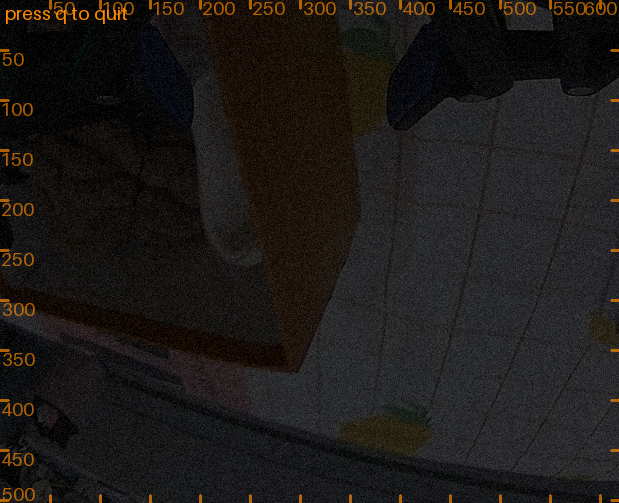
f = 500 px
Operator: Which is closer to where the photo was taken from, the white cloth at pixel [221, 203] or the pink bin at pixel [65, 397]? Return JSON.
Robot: {"answer": "white cloth"}
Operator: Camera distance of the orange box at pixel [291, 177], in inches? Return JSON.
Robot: {"answer_in": 7.4}
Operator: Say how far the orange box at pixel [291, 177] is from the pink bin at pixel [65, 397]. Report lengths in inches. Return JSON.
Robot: {"answer_in": 58.3}
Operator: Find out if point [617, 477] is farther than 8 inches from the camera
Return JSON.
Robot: {"answer": true}
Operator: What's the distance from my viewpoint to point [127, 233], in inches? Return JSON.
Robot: {"answer_in": 12.4}
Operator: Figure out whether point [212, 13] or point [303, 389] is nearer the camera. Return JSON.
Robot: {"answer": "point [212, 13]"}
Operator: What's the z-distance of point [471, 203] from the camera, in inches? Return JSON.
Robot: {"answer_in": 10.4}
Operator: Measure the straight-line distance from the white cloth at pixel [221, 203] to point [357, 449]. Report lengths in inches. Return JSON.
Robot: {"answer_in": 50.4}
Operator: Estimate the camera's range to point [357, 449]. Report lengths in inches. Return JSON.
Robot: {"answer_in": 52.8}
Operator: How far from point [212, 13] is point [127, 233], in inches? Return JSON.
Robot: {"answer_in": 8.6}
